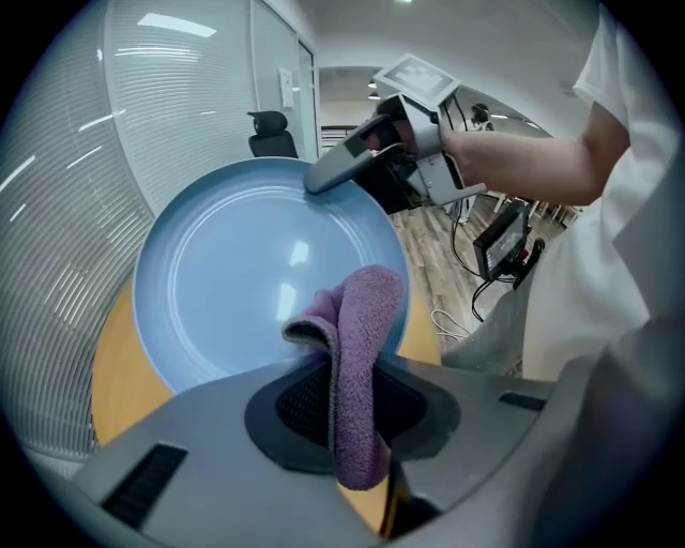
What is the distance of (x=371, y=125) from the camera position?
0.112 m

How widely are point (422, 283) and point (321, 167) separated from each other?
1260 mm

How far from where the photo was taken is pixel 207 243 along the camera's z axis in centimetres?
12.8

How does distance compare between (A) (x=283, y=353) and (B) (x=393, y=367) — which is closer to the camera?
(B) (x=393, y=367)

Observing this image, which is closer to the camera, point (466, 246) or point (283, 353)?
point (283, 353)

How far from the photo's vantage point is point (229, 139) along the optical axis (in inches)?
29.40

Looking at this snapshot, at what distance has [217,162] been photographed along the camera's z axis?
2.370 feet

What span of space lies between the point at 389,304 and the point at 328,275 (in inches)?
3.09

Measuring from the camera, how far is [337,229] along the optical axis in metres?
0.170

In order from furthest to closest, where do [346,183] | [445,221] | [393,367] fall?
[445,221] → [346,183] → [393,367]

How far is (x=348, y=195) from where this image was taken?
0.164m

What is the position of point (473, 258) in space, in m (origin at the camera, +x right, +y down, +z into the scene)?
(1.343, -0.142, 1.417)

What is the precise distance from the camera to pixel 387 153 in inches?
4.97

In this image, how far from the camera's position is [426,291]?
45.39 inches

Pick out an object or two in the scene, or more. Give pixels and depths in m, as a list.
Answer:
- purple cloth (361, 340): 0.087 m

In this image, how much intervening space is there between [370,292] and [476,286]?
5.178ft

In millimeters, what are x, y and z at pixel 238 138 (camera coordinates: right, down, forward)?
(-745, -939, 815)

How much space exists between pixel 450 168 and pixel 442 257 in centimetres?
154.1
